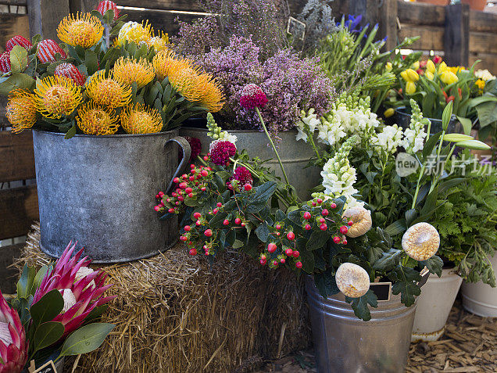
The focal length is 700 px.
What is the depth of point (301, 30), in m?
1.920
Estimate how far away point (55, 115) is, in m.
1.371
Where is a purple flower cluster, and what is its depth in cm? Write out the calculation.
Position in the image: (274, 81)
Edge pixels: (196, 59), (330, 102)
Size in the image = sqrt((330 - 196)**2 + (102 - 59)**2) = 141 px
Real size ~ 32.9 cm
Depth = focal length * real size / size in the image = 700 * 32.9 / 141 = 163.3 cm
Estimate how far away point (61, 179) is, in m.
1.455
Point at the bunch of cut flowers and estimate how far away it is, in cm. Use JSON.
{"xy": [100, 78], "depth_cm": 139.8}
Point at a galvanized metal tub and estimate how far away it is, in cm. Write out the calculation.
Position in the image: (106, 192)
Edge pixels: (39, 200), (181, 170)
Size in the image = sqrt((181 - 39)**2 + (200 - 170)**2) = 145 px
Real size ~ 30.4 cm
Depth = focal length * real size / size in the image = 700 * 30.4 / 145 = 146.8 cm
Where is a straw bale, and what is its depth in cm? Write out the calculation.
Position in the image: (194, 313)
Edge pixels: (16, 264), (307, 320)
Size in the image = sqrt((307 - 16)**2 + (320 - 264)**2) = 296 px
Real size ~ 65.4 cm
Depth = focal length * real size / size in the image = 700 * 65.4 / 296 = 154.7 cm
